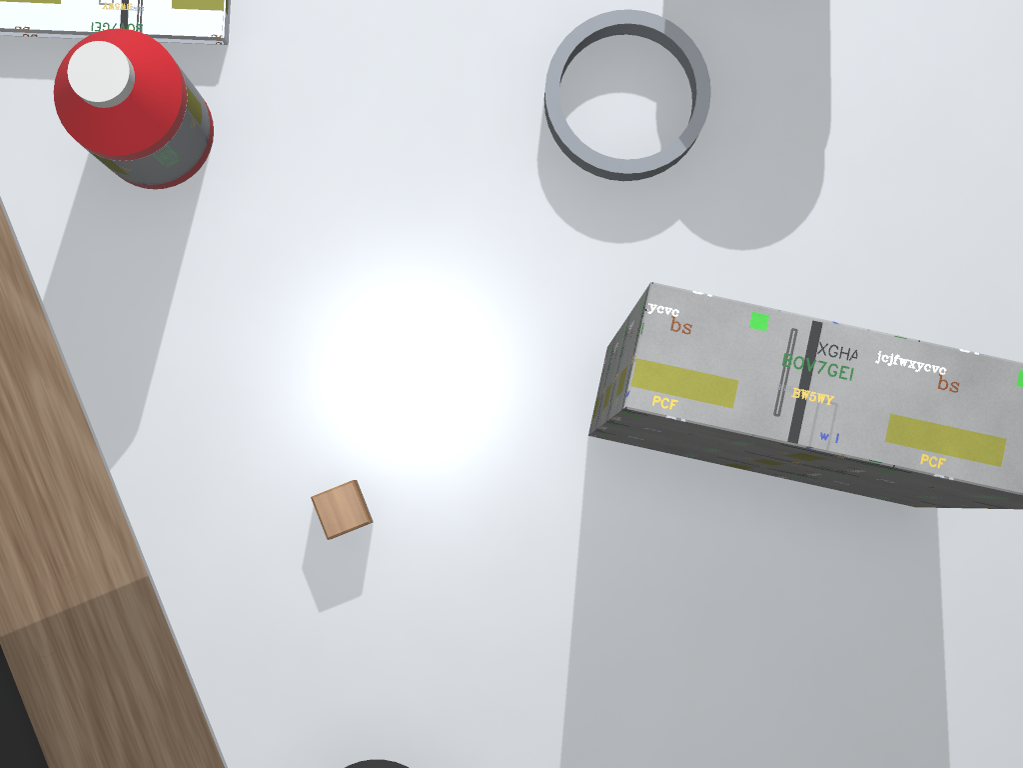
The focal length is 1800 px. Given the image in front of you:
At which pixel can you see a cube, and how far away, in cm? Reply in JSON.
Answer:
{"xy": [342, 509], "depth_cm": 97.8}

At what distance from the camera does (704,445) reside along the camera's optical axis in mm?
842

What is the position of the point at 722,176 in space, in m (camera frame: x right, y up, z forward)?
(0.119, 0.117, 1.016)

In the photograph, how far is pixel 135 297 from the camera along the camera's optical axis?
1010 millimetres

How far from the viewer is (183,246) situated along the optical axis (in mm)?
1012

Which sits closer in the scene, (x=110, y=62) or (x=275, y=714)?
(x=110, y=62)

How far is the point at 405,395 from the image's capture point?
3.305 ft

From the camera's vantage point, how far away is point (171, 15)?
1003 mm

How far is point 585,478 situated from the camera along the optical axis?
3.296ft

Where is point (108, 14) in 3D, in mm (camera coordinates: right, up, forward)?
(-225, 206, 1003)

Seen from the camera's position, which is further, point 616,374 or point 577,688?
point 577,688

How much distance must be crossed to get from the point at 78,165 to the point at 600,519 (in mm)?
355

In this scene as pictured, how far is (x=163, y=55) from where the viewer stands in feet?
3.00

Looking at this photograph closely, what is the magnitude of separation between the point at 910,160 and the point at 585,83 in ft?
0.62

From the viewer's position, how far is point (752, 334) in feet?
2.31

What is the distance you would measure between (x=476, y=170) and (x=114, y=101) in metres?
0.22

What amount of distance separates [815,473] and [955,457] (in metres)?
0.18
